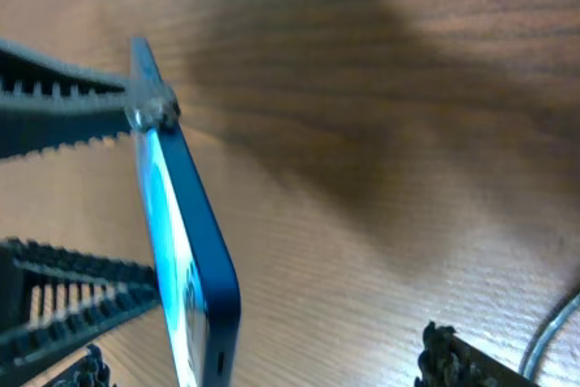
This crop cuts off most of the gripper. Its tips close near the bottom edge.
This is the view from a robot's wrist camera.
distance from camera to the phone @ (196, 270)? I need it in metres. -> Approximately 0.084m
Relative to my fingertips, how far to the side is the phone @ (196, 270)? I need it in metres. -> Left 0.011m
